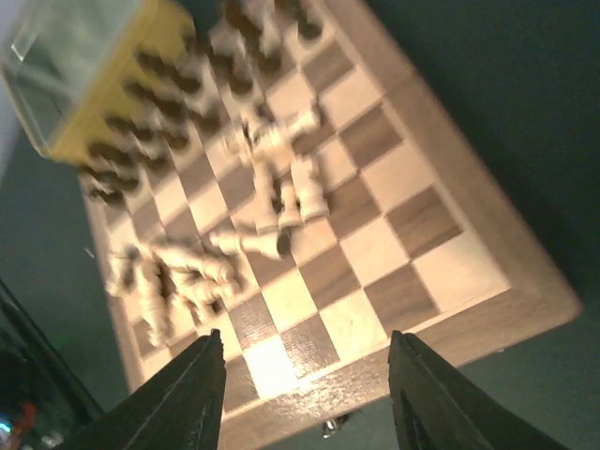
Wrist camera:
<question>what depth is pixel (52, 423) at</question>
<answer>Looks like 348 millimetres.</answer>
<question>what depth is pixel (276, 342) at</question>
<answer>Looks like 226 millimetres.</answer>
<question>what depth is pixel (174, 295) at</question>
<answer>Looks like 262 millimetres.</answer>
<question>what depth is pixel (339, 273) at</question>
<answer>Looks like 212 millimetres.</answer>
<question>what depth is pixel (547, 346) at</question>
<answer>Looks like 179 millimetres.</answer>
